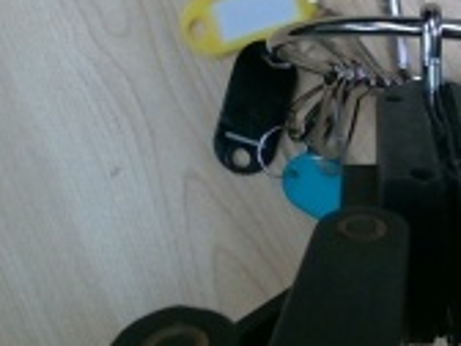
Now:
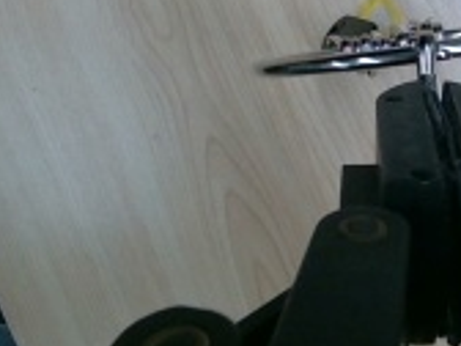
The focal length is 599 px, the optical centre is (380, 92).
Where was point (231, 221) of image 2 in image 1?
[222, 288]
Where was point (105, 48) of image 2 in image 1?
[40, 50]
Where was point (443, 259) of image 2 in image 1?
on the gripper
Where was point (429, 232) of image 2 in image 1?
on the gripper
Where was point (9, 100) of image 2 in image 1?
out of view
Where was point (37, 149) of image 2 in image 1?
out of view
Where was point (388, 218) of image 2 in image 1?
on the gripper
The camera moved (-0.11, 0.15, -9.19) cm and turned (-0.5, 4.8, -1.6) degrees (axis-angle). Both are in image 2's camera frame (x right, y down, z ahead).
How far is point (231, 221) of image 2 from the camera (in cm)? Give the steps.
In image 1: (222, 288)
Lens distortion: small
Corrected for the turn = (222, 288) rotated by (0.5, -4.8, 1.6) degrees = (162, 282)
Disparity in x = 162 - 231 = -69 px
Pixels from centre = 162 - 380 = -218 px
Depth = (focal length × move right - pixels from centre × move ahead) / disparity = (599 × (-0.11) - (-218) × (-9.19)) / (-69) = (-65.89 - 2003.42) / (-69) = -2069.31 / (-69) = 30.0 cm
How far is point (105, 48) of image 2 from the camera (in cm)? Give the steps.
In image 1: (40, 50)
Lens distortion: small
Corrected for the turn = (40, 50) rotated by (0.5, -4.8, 1.6) degrees = (-29, 32)
Disparity in x = -29 - 105 = -134 px
Pixels from centre = -29 - 380 = -409 px
Depth = (focal length × move right - pixels from centre × move ahead) / disparity = (599 × (-0.11) - (-409) × (-9.19)) / (-134) = (-65.89 - 3758.71) / (-134) = -3824.6 / (-134) = 28.5 cm
